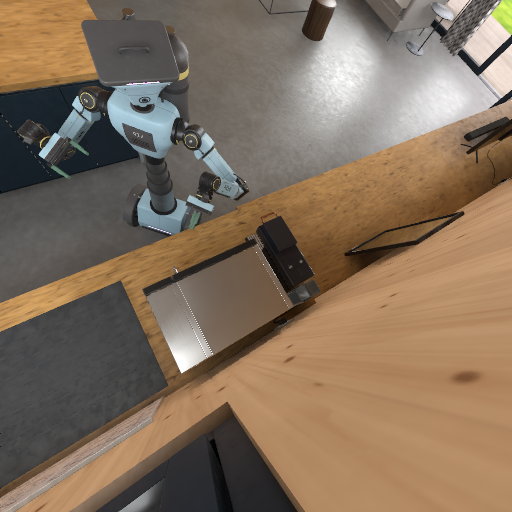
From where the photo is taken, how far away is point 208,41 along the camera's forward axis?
10.639 feet

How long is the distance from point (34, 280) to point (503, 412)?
251.5cm

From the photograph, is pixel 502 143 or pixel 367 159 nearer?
pixel 367 159

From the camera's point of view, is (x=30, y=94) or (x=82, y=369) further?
(x=30, y=94)

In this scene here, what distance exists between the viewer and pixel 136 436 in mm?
636

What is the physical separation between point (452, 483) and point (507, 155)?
4008mm

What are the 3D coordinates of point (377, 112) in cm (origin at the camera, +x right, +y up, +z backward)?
(169.2, 199.8, -355.7)

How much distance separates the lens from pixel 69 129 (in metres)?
1.23

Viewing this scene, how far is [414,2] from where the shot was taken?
12.412ft

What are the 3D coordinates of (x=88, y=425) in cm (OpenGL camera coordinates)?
(-64.0, -64.7, -97.6)

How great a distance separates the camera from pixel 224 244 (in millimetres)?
1364

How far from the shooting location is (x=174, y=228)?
2018 mm

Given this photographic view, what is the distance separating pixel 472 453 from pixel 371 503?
58 millimetres

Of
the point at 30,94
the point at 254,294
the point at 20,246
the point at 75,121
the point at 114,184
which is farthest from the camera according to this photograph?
the point at 114,184

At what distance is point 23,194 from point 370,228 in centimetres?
282.8

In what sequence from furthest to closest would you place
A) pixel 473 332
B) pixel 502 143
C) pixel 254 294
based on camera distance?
pixel 502 143 → pixel 254 294 → pixel 473 332

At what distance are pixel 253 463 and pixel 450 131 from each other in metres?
3.57

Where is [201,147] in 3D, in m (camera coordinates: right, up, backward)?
(-0.263, 0.523, -1.232)

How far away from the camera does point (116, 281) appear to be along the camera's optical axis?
3.864 ft

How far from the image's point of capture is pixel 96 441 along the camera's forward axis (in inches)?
34.49

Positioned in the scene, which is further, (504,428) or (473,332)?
(473,332)

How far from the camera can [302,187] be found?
2003 mm

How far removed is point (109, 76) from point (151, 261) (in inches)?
29.19
